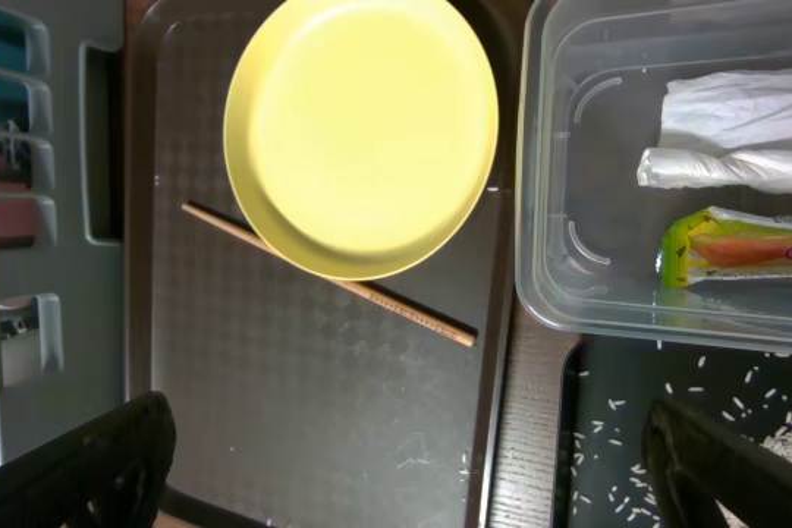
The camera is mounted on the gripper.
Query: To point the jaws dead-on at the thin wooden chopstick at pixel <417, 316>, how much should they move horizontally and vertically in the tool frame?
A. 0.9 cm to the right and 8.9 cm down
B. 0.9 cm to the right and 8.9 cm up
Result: A.
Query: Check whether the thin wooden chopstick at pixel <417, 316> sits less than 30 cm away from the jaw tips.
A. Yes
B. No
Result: A.
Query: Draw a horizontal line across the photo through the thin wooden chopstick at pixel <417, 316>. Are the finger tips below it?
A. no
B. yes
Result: B.
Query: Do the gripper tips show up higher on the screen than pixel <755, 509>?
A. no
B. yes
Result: B.
